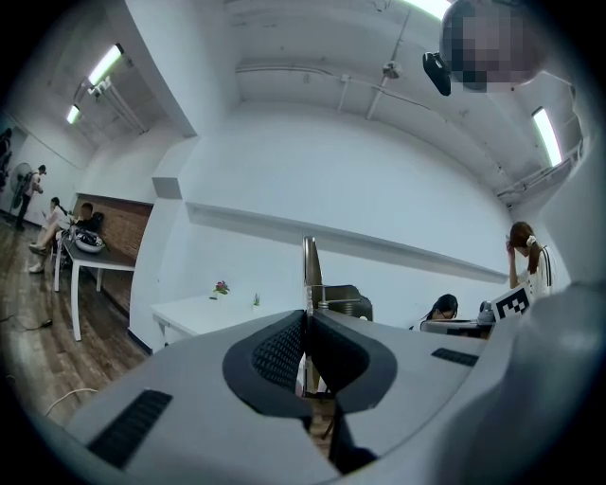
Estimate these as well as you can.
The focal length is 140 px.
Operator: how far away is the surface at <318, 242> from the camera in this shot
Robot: approximately 125.3 centimeters
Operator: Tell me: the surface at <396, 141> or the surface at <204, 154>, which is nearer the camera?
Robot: the surface at <204, 154>
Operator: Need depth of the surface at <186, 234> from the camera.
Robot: approximately 119.5 centimeters
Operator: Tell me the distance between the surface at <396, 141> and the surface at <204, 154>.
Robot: approximately 227.9 centimeters
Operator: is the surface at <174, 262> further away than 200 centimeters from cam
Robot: no
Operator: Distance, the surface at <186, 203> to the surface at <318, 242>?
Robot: approximately 132.8 centimeters
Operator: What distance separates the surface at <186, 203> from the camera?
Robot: approximately 112.6 centimeters
